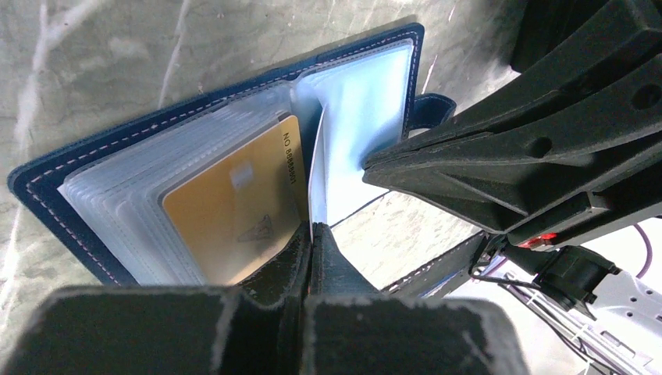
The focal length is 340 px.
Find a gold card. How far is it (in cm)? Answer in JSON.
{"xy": [235, 208], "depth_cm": 11.6}
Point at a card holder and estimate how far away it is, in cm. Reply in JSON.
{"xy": [332, 81], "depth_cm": 13.6}
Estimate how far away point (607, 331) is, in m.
0.663
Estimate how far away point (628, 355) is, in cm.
64.9
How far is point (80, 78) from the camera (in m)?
0.088
